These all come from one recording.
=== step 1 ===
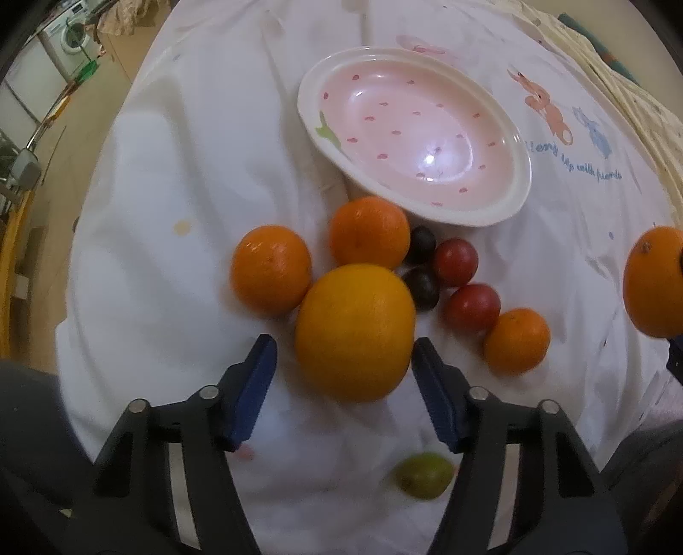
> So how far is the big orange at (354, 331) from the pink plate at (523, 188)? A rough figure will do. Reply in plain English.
Approximately 0.17 meters.
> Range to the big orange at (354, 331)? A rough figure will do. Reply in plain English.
The depth is 0.10 meters.
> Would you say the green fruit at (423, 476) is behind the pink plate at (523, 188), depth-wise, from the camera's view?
Nope
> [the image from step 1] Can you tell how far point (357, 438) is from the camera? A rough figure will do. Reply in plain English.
Approximately 0.12 meters.
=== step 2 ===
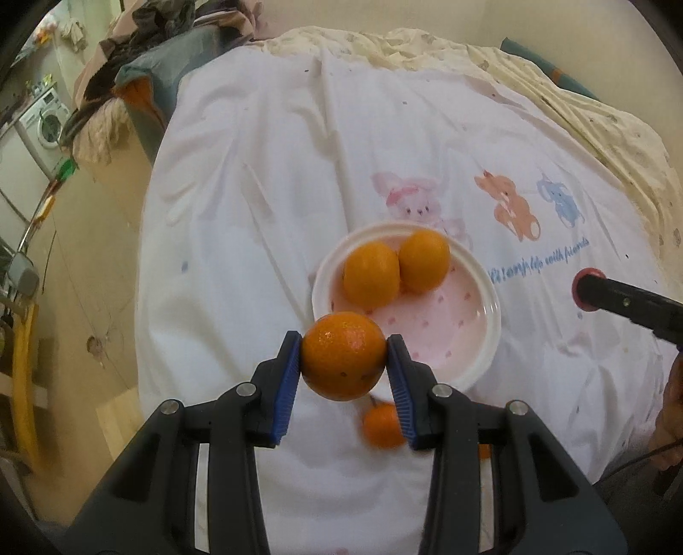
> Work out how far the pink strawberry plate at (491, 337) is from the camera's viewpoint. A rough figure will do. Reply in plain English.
The depth is 0.23 meters.
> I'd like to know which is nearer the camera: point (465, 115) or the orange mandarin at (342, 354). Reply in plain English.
The orange mandarin at (342, 354) is the nearer one.
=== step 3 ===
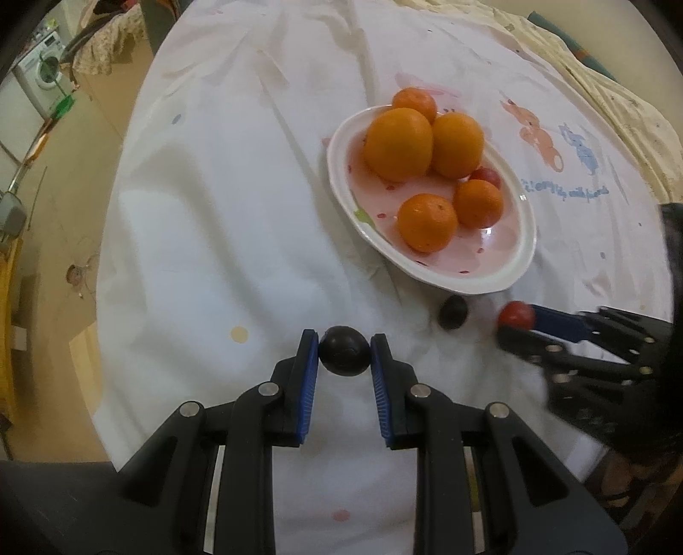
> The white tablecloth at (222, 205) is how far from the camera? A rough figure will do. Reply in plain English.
About 0.15 meters from the camera.
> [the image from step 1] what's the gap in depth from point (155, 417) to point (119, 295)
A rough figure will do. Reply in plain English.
Around 0.04 meters, I think.
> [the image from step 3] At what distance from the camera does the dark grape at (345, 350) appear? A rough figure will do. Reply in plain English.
Around 0.11 meters.
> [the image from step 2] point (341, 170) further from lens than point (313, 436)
Yep
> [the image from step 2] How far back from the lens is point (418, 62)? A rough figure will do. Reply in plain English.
Point (418, 62) sits about 0.64 meters away.
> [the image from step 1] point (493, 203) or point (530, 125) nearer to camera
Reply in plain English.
Pretty sure it's point (493, 203).
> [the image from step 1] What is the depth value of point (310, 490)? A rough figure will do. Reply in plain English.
That's 0.10 meters.
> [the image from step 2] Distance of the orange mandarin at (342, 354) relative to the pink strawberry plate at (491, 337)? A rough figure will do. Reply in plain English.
Roughly 0.21 meters.
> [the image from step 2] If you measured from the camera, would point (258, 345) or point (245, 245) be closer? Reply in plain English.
Should be point (258, 345).
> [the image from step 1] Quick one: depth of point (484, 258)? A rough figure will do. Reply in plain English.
Close to 0.17 meters.
